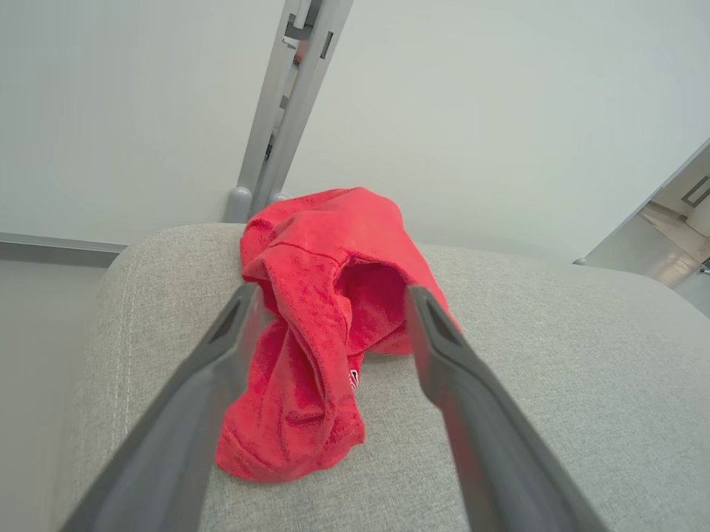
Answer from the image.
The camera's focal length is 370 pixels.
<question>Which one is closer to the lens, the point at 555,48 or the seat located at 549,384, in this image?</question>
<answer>seat located at 549,384</answer>
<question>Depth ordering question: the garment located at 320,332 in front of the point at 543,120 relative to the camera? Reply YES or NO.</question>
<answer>YES</answer>
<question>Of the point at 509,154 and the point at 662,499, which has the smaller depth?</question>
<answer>point at 662,499</answer>
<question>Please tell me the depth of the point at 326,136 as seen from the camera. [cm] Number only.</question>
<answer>58.9</answer>
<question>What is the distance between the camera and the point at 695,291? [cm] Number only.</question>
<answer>241.4</answer>
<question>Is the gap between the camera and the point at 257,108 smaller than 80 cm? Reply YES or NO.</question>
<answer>YES</answer>
